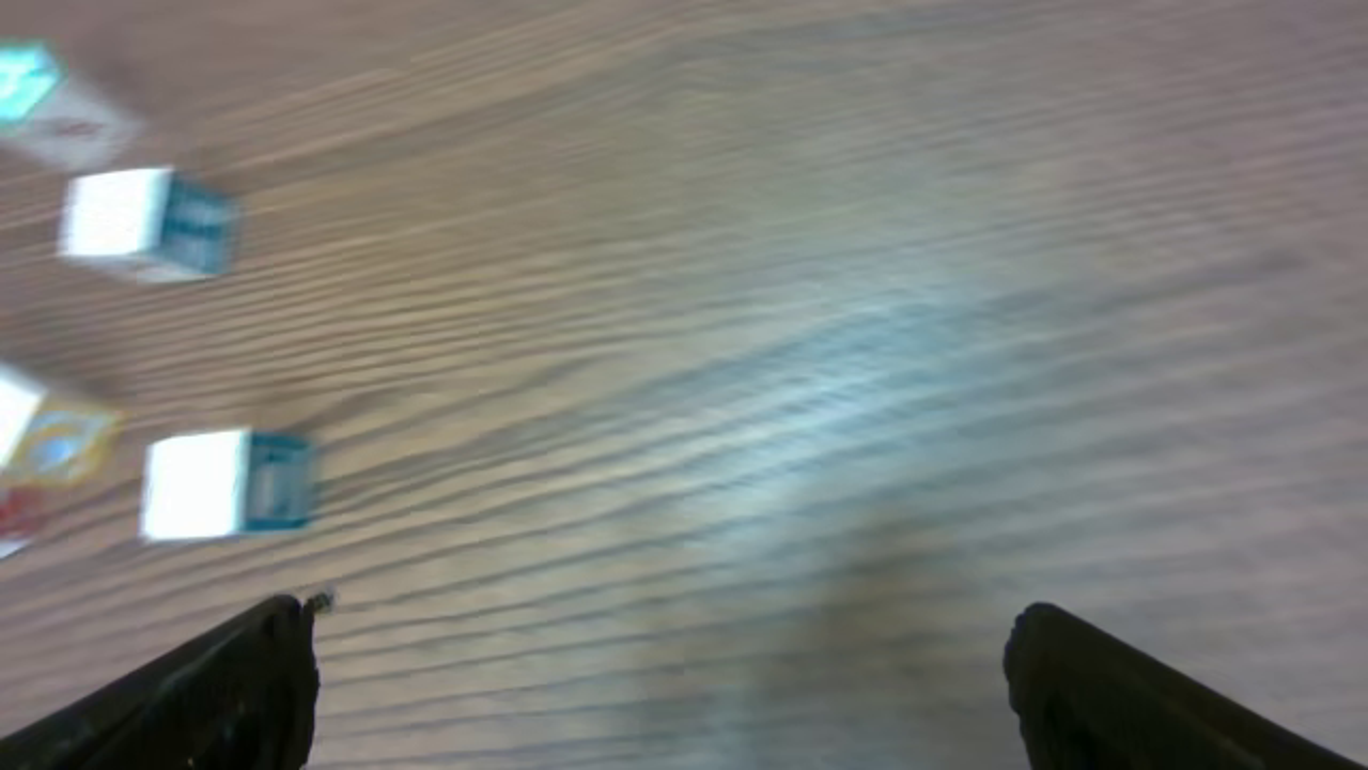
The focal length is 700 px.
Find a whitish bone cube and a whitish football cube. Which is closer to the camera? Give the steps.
Whitish bone cube: at (229, 478), depth ≈ 20.1 cm
Whitish football cube: at (65, 125), depth ≈ 25.2 cm
Depths: 20.1 < 25.2
Closer: whitish bone cube
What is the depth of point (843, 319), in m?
0.20
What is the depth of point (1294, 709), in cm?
15.7
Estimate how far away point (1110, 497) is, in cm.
17.4
